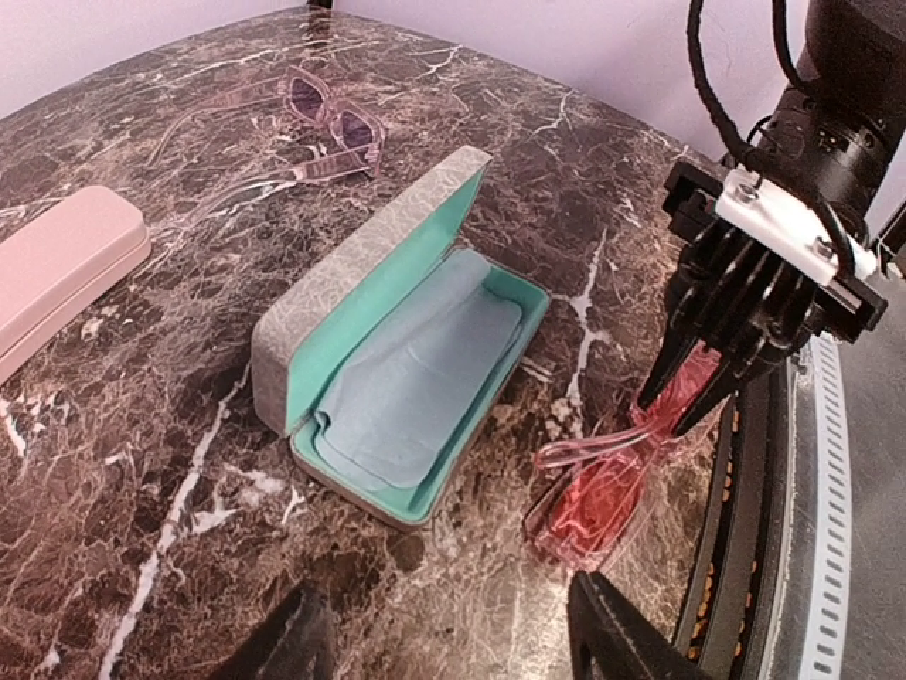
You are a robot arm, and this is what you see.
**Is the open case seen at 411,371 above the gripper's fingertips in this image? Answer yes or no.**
Yes

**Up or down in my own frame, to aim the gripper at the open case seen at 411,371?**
Down

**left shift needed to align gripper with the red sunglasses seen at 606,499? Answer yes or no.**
No

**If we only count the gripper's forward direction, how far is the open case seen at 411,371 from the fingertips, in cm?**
14.7 cm

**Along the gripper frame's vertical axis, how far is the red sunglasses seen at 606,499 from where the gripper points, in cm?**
Down by 7.0 cm

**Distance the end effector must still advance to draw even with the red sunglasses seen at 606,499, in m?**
0.106 m

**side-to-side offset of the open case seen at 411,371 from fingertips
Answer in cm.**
Left by 1.8 cm

